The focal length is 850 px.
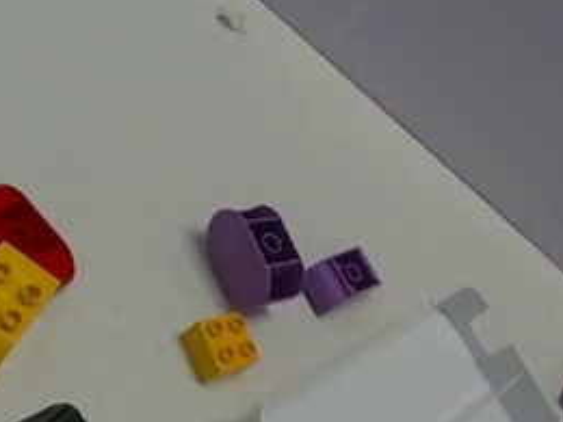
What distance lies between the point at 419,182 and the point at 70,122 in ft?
1.059

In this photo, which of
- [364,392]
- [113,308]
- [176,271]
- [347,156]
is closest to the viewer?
[113,308]

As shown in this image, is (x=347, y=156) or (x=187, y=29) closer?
(x=187, y=29)

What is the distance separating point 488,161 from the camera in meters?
0.765

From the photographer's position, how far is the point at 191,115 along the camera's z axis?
1.947 feet

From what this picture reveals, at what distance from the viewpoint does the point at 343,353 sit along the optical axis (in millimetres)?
559

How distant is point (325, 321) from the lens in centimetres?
56.7

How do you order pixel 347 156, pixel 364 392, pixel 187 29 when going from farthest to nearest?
pixel 347 156
pixel 187 29
pixel 364 392

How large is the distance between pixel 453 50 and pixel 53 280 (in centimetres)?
42.4

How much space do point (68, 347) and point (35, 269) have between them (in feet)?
0.178

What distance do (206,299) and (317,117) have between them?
8.93 inches

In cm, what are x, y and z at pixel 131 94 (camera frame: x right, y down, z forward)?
(-9.4, -7.2, 56.7)

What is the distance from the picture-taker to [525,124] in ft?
2.409

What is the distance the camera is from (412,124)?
762 mm

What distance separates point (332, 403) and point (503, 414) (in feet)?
0.585

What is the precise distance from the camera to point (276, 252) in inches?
20.06

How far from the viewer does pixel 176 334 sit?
0.484m

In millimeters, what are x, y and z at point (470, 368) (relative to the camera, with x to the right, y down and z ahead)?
(146, 121, 638)

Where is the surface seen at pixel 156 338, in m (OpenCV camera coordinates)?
(-0.068, 0.071, 0.473)

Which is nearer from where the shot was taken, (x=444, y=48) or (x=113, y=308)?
(x=113, y=308)

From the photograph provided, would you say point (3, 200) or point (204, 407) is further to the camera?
point (204, 407)

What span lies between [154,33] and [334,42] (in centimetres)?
17.8

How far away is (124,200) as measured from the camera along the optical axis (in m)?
0.515
